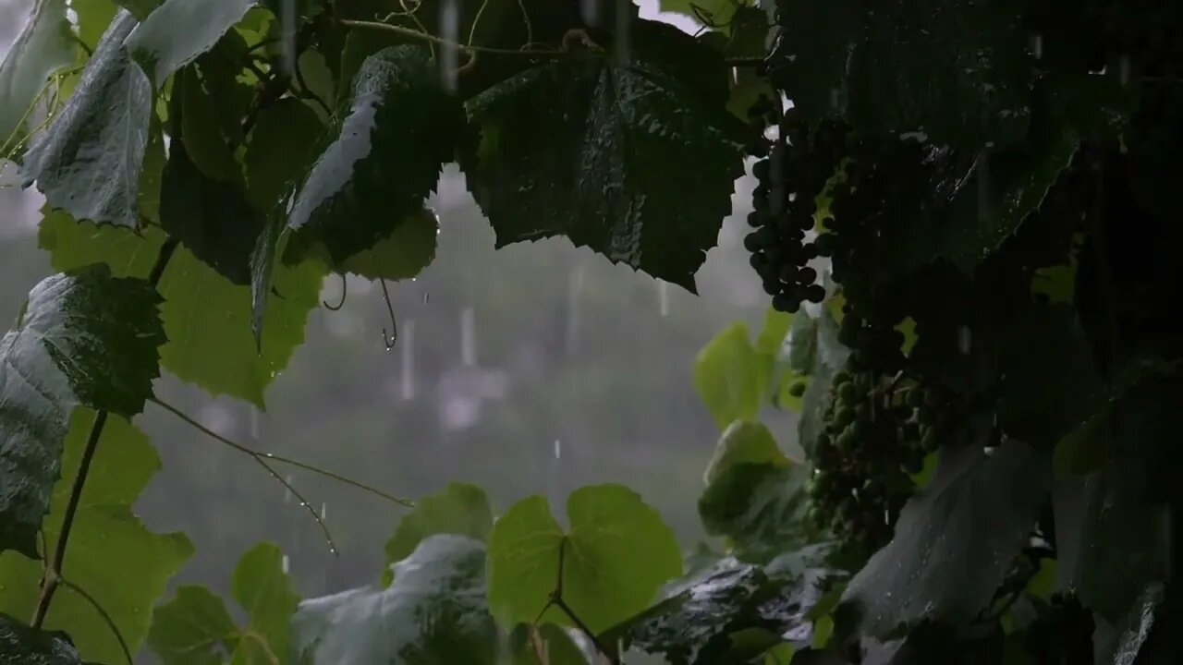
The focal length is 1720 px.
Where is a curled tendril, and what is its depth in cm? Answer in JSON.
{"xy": [393, 322], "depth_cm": 110.8}
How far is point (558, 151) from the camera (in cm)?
88.5
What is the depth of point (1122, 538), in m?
0.908
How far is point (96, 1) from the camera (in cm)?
106.4
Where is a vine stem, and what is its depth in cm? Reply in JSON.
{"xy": [80, 476], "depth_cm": 101.2}
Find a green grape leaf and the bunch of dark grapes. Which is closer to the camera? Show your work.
Green grape leaf: pixel (199, 307), depth ≈ 108.5 cm
Bunch of dark grapes: pixel (791, 209), depth ≈ 97.2 cm
Compare the depths: 97.2 < 108.5
Closer to the camera: bunch of dark grapes
